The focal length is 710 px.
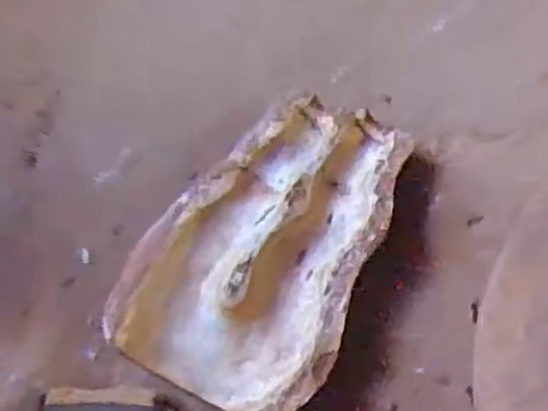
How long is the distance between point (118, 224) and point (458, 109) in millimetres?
426

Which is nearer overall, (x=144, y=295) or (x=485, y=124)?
(x=144, y=295)

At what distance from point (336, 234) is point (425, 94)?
0.235 metres

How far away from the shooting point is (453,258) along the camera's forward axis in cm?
75.9

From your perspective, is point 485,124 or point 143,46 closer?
point 485,124

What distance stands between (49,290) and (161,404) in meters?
0.191

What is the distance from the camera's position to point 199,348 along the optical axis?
736 mm

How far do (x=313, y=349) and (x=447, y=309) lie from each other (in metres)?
0.160

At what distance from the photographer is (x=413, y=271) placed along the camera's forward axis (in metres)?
0.756

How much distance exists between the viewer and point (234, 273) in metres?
0.725

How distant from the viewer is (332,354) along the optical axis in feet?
2.271

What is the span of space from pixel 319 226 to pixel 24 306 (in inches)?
12.82

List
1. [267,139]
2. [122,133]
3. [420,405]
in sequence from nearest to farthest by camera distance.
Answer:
[420,405] → [267,139] → [122,133]

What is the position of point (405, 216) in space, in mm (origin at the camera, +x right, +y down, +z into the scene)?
(144, 13, 764)

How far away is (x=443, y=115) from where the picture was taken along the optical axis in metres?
0.859

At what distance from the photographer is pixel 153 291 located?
0.741m

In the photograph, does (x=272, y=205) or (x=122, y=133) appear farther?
(x=122, y=133)

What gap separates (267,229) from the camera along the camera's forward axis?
2.447ft

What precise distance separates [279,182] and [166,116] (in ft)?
0.772

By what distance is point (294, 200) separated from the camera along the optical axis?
2.506 feet

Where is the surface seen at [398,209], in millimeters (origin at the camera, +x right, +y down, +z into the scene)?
(135, 4, 763)

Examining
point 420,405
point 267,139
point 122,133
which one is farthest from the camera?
point 122,133

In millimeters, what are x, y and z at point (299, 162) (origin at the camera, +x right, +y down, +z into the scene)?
(30, -48, 802)
